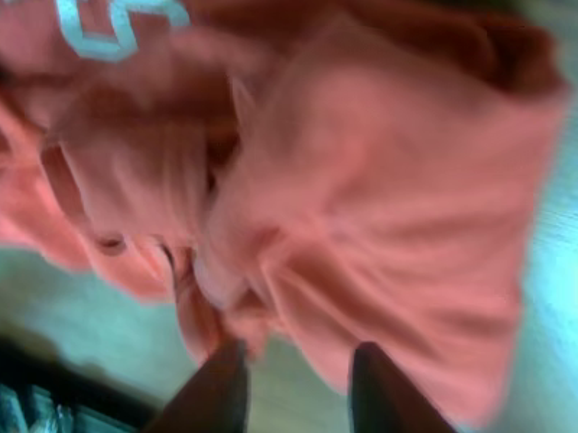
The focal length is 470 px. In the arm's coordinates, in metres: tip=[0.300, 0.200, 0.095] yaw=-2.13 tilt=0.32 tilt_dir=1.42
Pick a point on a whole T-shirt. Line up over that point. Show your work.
Whole T-shirt: pixel (361, 133)
Spot straight below the gripper: (355, 208)
Offset right in the image ≈ 0.001 m
Offset up in the image ≈ 0.025 m
Image right, in the arm's axes = (cos(yaw), sin(yaw)) = (cos(-2.13), sin(-2.13)) = (-0.531, -0.848)
Image up, in the arm's axes = (-sin(yaw), cos(yaw)) = (0.848, -0.531)
Move = offset right * image right + offset up * image up = 0.001 * (-0.531, -0.848) + 0.025 * (0.848, -0.531) = (0.021, -0.014) m
Goal = tip + move = (0.300, 0.200) + (0.021, -0.014) = (0.321, 0.186) m
Distance to move = sqrt(0.021^2 + (-0.014)^2) = 0.025 m
Lined up before the move (within 0.02 m)? 0.025 >= 0.02, so no
